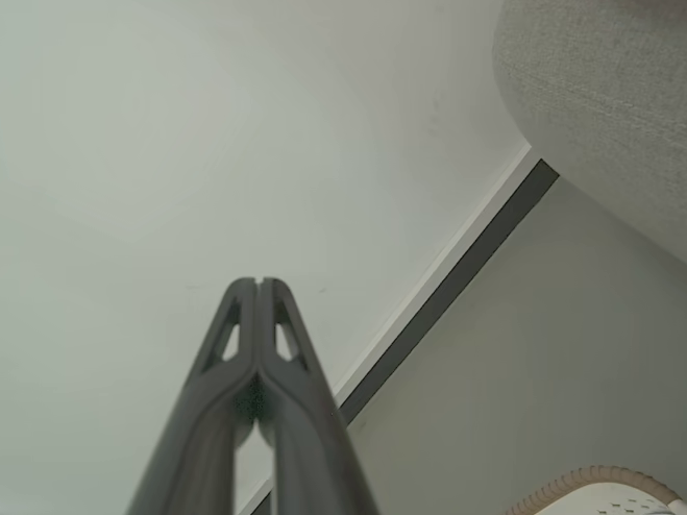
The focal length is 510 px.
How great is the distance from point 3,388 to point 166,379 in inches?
10.27

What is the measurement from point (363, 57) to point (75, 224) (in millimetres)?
422

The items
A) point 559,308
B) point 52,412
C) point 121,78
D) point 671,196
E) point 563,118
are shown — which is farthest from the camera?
point 52,412

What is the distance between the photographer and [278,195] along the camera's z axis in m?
0.67

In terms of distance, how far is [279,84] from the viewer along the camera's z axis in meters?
0.60

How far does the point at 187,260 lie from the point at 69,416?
37.0 cm

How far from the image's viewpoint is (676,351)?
0.54 m

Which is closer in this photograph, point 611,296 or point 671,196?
point 671,196

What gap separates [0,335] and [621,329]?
2.669ft

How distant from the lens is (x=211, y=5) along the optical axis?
1.781 ft

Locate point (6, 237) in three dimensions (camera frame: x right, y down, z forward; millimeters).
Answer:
(-449, -28, 618)

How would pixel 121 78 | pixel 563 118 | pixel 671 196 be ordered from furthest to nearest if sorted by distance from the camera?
1. pixel 121 78
2. pixel 563 118
3. pixel 671 196

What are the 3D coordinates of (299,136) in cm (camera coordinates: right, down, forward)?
(-5.7, -15.3, 63.9)

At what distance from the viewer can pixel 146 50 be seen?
0.55 meters

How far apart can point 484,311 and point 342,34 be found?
1.408ft

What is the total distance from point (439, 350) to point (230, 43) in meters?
0.54

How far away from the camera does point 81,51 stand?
533 mm

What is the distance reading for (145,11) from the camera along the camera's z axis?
52.9cm

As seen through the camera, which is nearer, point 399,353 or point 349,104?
point 349,104

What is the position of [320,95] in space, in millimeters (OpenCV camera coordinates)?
(-30, -196, 619)

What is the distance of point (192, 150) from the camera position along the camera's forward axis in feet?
2.03

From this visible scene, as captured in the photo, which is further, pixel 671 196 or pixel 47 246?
pixel 47 246

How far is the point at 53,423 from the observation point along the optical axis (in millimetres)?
792
